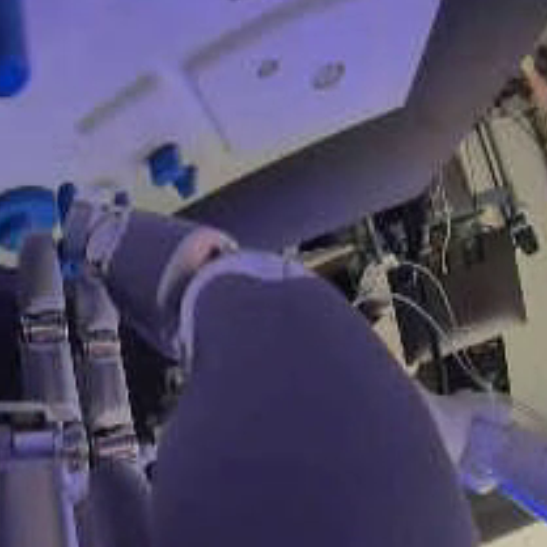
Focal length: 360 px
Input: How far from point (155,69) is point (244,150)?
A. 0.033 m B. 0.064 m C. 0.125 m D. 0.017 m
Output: C.
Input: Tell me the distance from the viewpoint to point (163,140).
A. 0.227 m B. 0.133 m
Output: A.
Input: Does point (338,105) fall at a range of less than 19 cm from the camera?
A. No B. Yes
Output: A.
